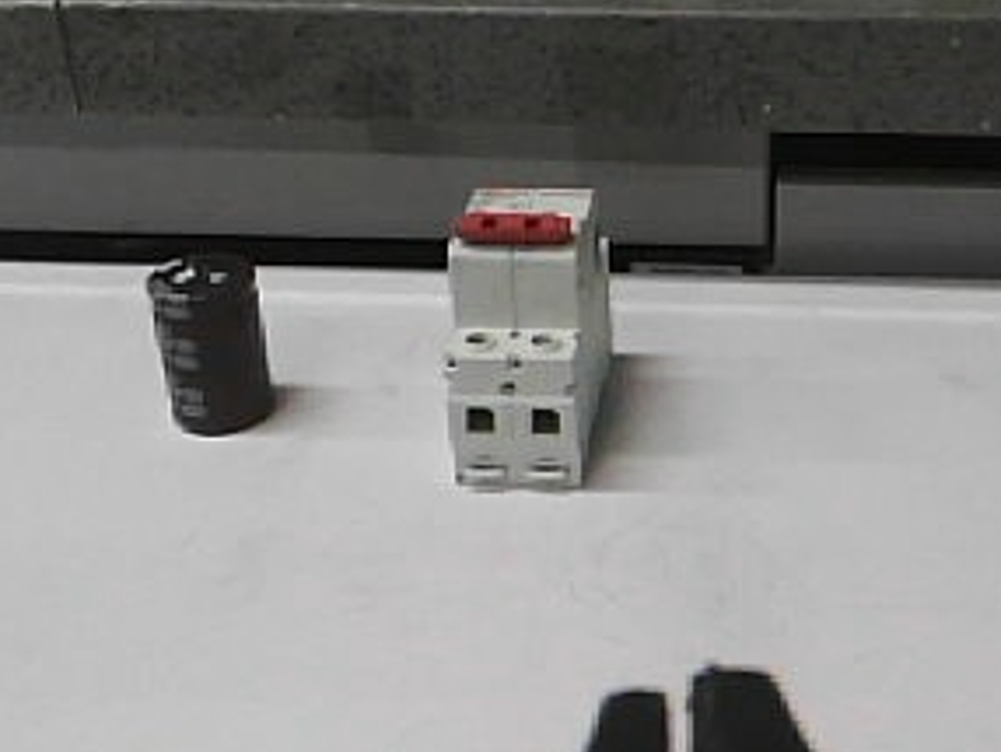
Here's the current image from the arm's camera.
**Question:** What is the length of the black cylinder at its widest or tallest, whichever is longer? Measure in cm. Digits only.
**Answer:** 5.2

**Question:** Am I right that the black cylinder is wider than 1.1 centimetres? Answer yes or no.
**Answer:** Yes

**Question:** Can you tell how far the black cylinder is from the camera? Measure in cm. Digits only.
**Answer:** 48.5

